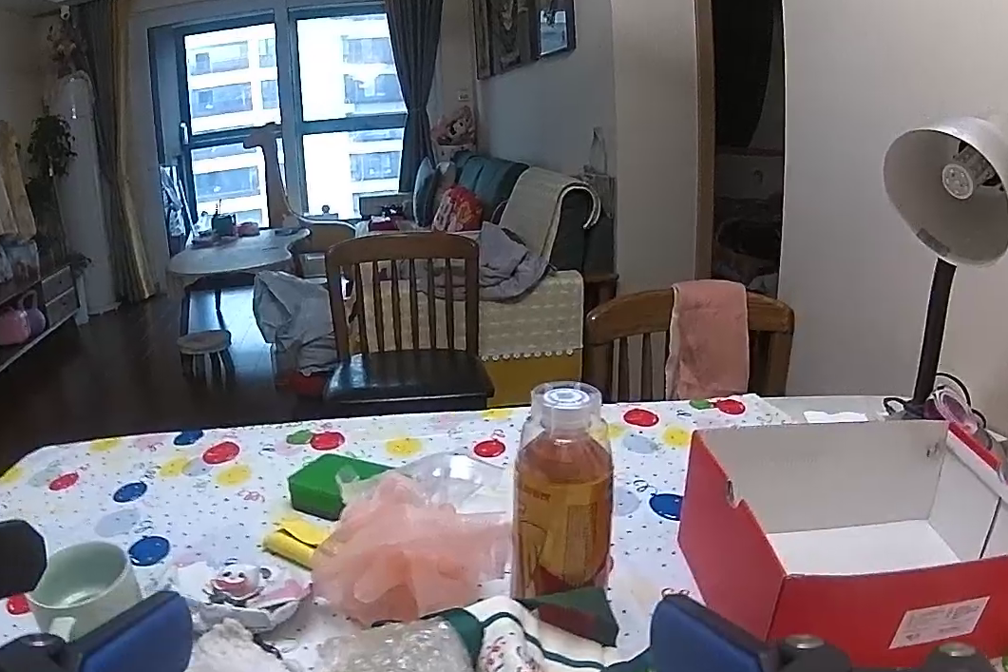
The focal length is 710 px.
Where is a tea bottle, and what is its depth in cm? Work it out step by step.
Position in the image: (565, 497)
Edges: (562, 590), (565, 383)
Size in pixels = sqrt((565 - 562)**2 + (590 - 383)**2) = 207 px
True size ~ 13.4 cm
Distance = focal length * true size / size in pixels = 710 * 13.4 / 207 = 46.0 cm
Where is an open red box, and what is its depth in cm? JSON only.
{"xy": [865, 547], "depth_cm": 54.2}
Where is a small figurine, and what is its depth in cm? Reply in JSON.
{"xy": [247, 587], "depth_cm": 52.6}
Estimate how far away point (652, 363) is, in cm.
131.6
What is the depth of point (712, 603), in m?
0.494
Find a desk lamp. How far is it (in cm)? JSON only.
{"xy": [955, 205], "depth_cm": 48.9}
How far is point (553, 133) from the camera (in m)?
2.771
